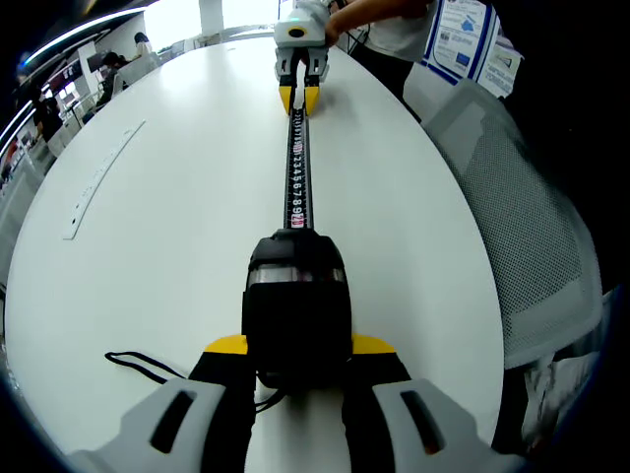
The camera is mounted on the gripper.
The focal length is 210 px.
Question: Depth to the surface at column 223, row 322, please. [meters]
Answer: Approx. 0.141 m

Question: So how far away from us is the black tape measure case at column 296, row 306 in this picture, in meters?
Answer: Approx. 0.075 m

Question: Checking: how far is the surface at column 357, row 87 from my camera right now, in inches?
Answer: Approx. 15.2 in

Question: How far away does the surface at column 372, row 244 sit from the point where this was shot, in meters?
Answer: Approx. 0.184 m

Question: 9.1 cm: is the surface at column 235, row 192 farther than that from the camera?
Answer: Yes

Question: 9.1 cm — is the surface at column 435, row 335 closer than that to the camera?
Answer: No

